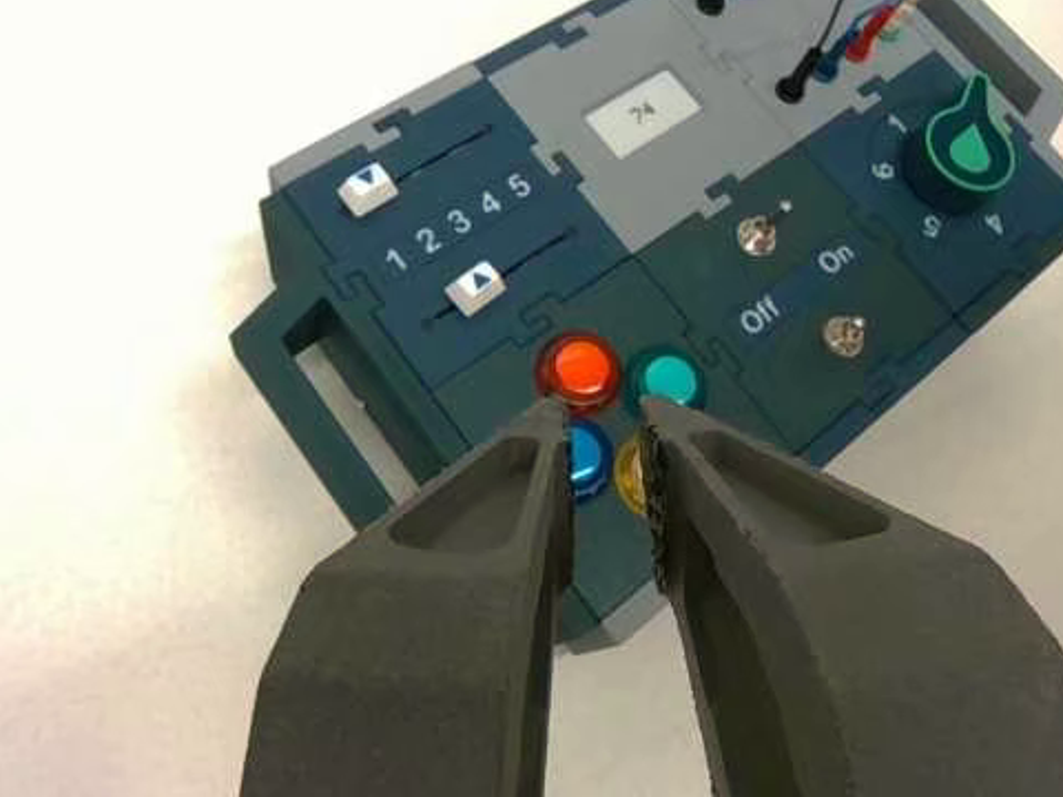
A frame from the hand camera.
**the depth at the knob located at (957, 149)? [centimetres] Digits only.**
41.5

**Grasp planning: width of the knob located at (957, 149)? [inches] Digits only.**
1.9

